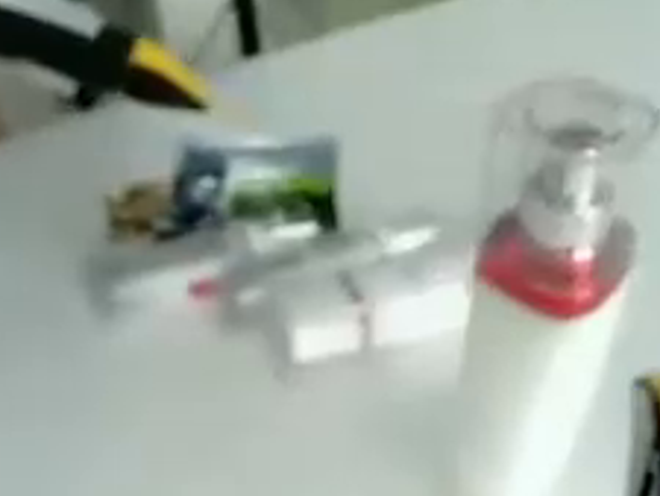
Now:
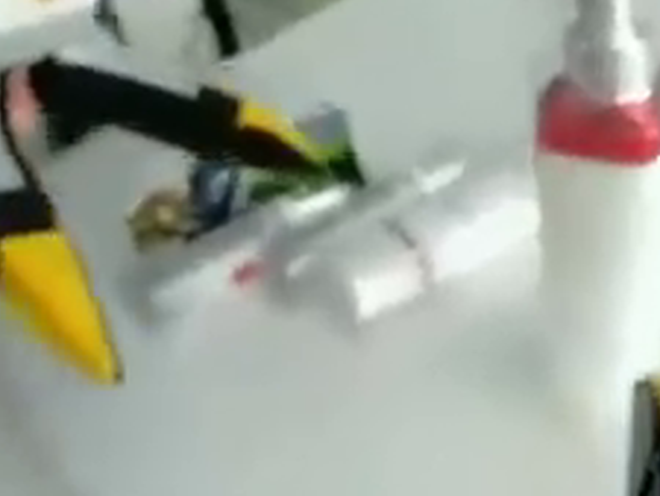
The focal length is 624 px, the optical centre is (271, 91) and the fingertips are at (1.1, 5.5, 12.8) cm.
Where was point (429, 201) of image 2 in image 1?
[390, 261]
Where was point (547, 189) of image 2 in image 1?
[478, 314]
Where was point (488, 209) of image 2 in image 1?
[442, 284]
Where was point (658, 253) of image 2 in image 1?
[569, 401]
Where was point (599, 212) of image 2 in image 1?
[520, 351]
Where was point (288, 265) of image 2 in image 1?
[243, 291]
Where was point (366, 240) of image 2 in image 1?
[318, 285]
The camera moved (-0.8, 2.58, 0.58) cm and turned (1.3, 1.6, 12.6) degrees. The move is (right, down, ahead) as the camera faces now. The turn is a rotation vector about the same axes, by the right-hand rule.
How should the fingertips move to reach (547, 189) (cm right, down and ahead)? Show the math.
In image 1: (478, 314)
Lens distortion: too large to triangulate
Depth by eye ~ 15.5 cm
Right of the camera ~ 7.4 cm
Down from the camera ~ 2.6 cm
Offset = (right, down, depth) - fingertips = (7.4, 2.6, 15.5) - (1.1, 5.5, 12.8) = (6.3, -2.9, 2.7) cm
Between the fingers? no
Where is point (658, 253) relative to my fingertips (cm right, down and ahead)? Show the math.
In image 1: (569, 401)
Lens distortion: too large to triangulate
Depth by eye ~ 14.2 cm
Right of the camera ~ 10.5 cm
Down from the camera ~ 4.4 cm
Offset = (right, down, depth) - fingertips = (10.5, 4.4, 14.2) - (1.1, 5.5, 12.8) = (9.4, -1.1, 1.4) cm
Between the fingers? no
